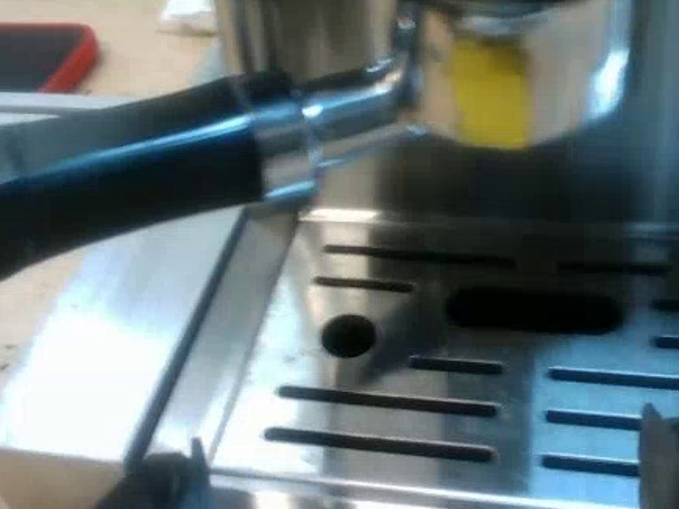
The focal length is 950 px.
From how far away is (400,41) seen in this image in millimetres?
199

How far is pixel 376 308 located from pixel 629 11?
0.470 ft

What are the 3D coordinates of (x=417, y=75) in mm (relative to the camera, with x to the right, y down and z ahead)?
(16, -37, 198)

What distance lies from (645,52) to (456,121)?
113mm

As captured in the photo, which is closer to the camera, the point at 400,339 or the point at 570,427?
the point at 570,427

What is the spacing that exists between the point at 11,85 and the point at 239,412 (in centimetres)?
31.1

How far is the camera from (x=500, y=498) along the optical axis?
0.819 ft

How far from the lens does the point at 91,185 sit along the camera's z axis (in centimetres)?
18.8

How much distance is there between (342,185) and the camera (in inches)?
13.33

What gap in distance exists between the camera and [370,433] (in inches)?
10.67

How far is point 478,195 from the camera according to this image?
329 millimetres

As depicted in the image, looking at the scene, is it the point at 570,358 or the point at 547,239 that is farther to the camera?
the point at 547,239

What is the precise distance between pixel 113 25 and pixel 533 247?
36.3cm

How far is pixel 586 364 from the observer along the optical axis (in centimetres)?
27.9

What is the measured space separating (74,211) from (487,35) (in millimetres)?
85

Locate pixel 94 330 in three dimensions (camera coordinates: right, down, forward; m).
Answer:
(-0.082, 0.026, 0.327)

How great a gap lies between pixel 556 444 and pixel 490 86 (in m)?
0.115

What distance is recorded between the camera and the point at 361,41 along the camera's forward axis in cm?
29.9

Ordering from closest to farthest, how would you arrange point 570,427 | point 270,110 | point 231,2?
point 270,110, point 570,427, point 231,2

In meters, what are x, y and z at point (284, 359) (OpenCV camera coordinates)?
(-0.017, 0.033, 0.297)

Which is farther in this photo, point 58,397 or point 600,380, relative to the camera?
point 58,397

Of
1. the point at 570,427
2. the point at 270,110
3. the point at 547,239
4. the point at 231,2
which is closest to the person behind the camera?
the point at 270,110

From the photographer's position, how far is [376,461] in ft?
0.865
